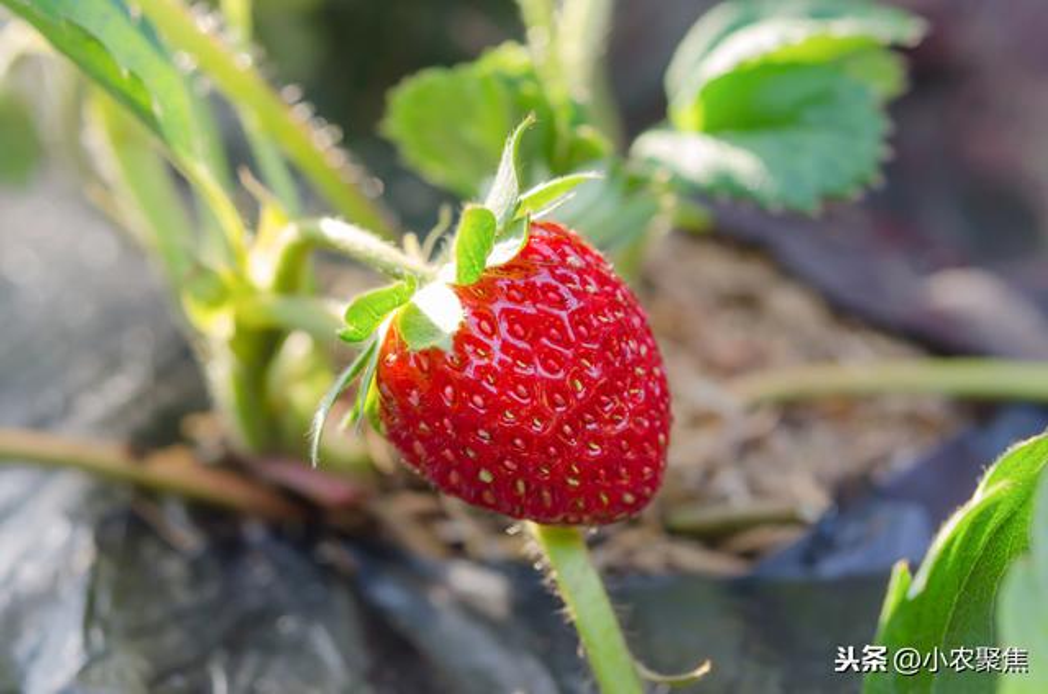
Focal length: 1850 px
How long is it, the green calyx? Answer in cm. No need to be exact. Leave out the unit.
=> 4
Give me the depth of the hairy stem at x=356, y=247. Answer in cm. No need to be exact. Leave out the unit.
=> 22
